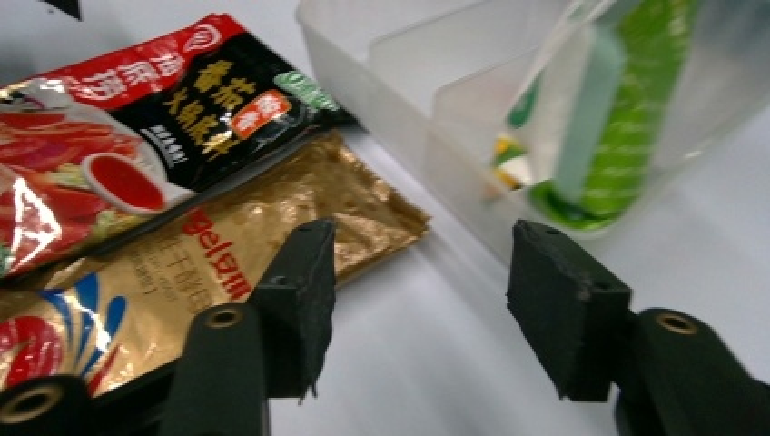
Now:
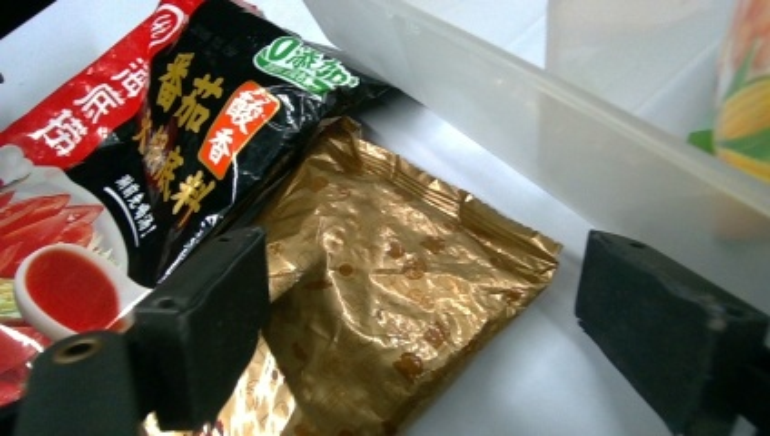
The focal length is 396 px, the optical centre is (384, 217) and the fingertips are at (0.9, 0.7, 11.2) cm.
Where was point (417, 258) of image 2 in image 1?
[360, 210]
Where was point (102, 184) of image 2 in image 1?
[139, 126]
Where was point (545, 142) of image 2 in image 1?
[427, 157]
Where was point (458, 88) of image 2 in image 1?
[390, 125]
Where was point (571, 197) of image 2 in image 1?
[436, 189]
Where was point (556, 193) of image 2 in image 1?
[430, 188]
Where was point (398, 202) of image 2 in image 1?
[357, 183]
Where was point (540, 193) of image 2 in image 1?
[423, 191]
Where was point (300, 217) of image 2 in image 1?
[300, 174]
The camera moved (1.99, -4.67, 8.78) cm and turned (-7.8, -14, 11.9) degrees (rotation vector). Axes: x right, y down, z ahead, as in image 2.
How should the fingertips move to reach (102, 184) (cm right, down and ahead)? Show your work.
Match in image 1: (139, 126)
Lens distortion: small
Without the rotation = (139, 126) rotated by (7.8, 14, -11.9) degrees = (235, 121)
Parallax in x = 235 - 102 = 133 px
Pixels from centre = 235 - 384 = -149 px
Depth = (focal length * move right - pixels from centre * move ahead) / parallax = (396 * 1.99 - (-149) * 8.78) / 133 = (788.04 - (-1308.22)) / 133 = 2096.26 / 133 = 15.8 cm
Right of the camera ~ -11.4 cm
Down from the camera ~ -1.4 cm
Offset = (right, down, depth) - fingertips = (-11.4, -1.4, 15.8) - (0.9, 0.7, 11.2) = (-12.3, -2.1, 4.6) cm
Between the fingers? no
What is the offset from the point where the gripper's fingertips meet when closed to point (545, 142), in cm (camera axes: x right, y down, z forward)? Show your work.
Match in image 1: (427, 157)
Lens distortion: small
Without the rotation = (427, 157) rotated by (7.8, 14, -11.9) degrees = (511, 76)
Parallax in y = 76 - 142 = -66 px
Pixels from centre = 76 - 217 = -141 px
Depth = (focal length * move down - pixels from centre * move ahead) / parallax = (396 * (-4.67) - (-141) * 8.78) / (-66) = (-1849.32 - (-1237.98)) / (-66) = -611.34 / (-66) = 9.3 cm
Right of the camera = (x - centre x) * depth / focal length = (545 - 384) * 9.3 / 396 = 3.8 cm
Down from the camera = (y - centre y) * depth / focal length = (142 - 217) * 9.3 / 396 = -1.8 cm
Offset = (right, down, depth) - fingertips = (3.8, -1.8, 9.3) - (0.9, 0.7, 11.2) = (2.9, -2.5, -1.9) cm
Between the fingers? no
